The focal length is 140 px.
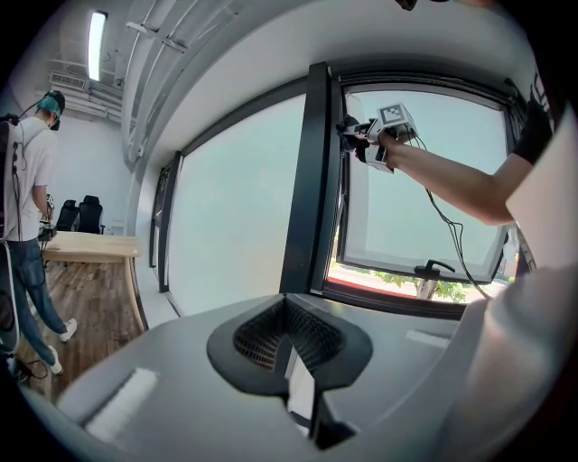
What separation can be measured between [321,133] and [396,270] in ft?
1.98

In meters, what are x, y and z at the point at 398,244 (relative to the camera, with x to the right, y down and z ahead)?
(0.465, 0.061, 0.471)

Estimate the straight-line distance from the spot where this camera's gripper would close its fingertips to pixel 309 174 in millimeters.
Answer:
313

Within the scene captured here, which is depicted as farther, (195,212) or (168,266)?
(168,266)

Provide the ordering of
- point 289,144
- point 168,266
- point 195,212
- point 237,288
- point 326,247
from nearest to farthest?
point 326,247, point 289,144, point 237,288, point 195,212, point 168,266

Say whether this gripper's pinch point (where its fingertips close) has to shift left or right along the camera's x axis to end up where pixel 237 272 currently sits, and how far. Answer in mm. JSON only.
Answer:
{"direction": "left", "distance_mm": 256}

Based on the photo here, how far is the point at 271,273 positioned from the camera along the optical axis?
0.55m

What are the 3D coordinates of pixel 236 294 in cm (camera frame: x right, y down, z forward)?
(-26.6, 34.4, 65.2)

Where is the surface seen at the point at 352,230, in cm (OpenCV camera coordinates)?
(29.2, 0.5, 56.8)

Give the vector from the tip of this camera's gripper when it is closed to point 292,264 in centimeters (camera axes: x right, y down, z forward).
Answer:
(0.6, 4.1, 24.3)

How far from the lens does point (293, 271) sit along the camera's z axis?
0.35 metres

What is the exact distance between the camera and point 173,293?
1177mm

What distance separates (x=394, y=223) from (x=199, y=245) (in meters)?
1.15

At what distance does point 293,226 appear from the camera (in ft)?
1.17

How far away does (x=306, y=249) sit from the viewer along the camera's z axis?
338 mm

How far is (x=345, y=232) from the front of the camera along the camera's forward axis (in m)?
0.58

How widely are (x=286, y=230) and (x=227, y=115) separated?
0.90 meters

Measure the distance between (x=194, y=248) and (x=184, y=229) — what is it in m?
0.27

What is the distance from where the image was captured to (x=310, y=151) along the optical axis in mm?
346

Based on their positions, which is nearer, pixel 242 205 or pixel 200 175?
pixel 242 205

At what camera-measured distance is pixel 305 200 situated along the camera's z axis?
1.136 ft

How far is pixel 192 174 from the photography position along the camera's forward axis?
1042 mm

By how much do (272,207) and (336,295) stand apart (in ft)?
1.36

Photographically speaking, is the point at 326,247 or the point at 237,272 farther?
the point at 237,272

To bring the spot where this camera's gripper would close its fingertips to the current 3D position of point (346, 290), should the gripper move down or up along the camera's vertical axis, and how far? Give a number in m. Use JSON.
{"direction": "down", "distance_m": 0.107}

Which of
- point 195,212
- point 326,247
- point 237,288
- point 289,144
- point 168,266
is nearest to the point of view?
point 326,247

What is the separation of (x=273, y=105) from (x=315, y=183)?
65.7 cm
